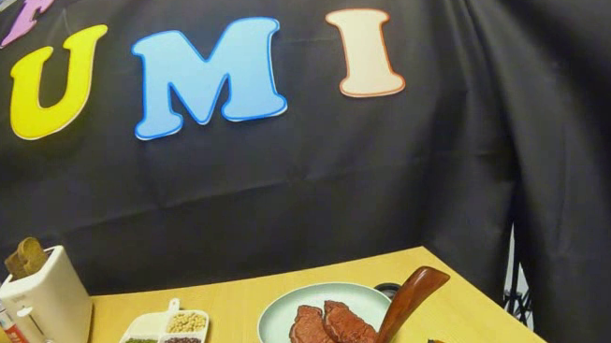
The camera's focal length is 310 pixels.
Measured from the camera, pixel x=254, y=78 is 63.7 centimeters away.
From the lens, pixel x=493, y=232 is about 62.8 centimeters away.
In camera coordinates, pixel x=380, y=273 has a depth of 49.8 centimeters.
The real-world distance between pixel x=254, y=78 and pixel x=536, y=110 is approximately 65.7 centimeters.
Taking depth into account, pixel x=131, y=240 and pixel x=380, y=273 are 53.9 centimeters apart.
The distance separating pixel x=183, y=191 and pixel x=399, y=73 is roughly 58.3 centimeters.
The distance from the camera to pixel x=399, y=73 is 68.8 centimeters.
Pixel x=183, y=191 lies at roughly 60.8 centimeters from the camera.
